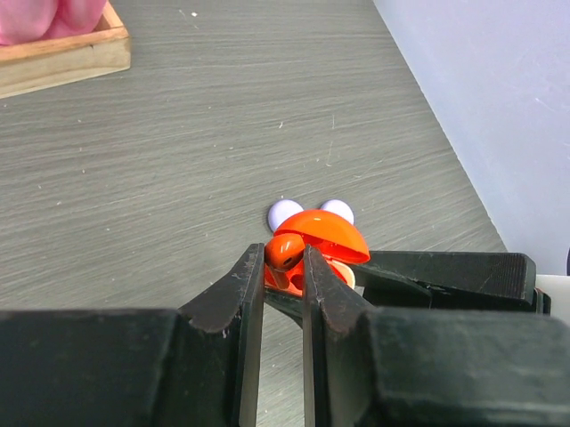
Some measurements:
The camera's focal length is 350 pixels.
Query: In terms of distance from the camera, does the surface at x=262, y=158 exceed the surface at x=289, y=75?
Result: No
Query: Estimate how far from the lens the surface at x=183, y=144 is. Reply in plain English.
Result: 42.8 cm, roughly.
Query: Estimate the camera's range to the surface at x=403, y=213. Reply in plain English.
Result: Somewhere near 53.1 cm.
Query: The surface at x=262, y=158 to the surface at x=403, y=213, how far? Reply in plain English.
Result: About 23.2 cm apart.
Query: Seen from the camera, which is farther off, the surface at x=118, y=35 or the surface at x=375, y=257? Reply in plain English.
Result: The surface at x=118, y=35 is more distant.
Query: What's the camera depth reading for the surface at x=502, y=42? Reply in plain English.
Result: Looks like 56.1 cm.
